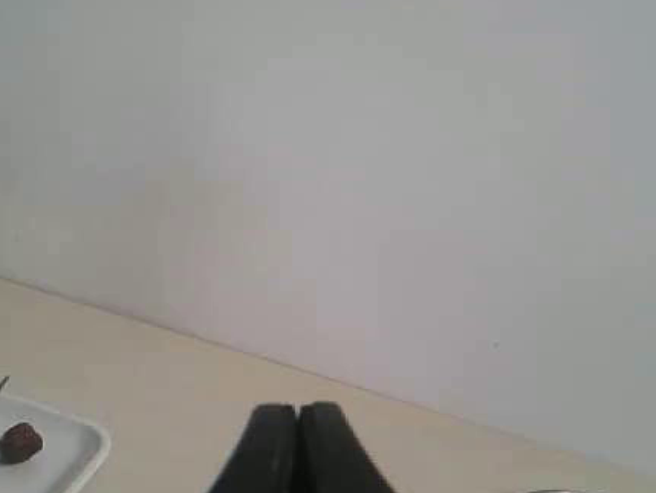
Question: Checking: how far is the spot at (x=543, y=486) from my camera right now in m? Answer in a sentence.
Answer: Its depth is about 0.630 m.

Question: Along the viewing direction, how far away is the spot at (x=621, y=159) in m? Answer in a sentence.
Answer: The spot at (x=621, y=159) sits about 0.609 m away.

Question: Give me the direct distance from the spot at (x=331, y=135) to the spot at (x=543, y=486). Report lengths in m. Tell me briefly.
Answer: Just about 0.337 m.

Question: In this picture, how far from the camera is the spot at (x=132, y=103) in m? Answer in a sentence.
Answer: It's about 0.656 m away.

Question: Let me know whether the spot at (x=331, y=135) is farther from the camera than 0.32 m. Reply YES or NO.
Answer: YES

Question: Any idea how far the spot at (x=132, y=103) is from the spot at (x=251, y=235) in m? Tell me briefly.
Answer: Somewhere around 0.156 m.

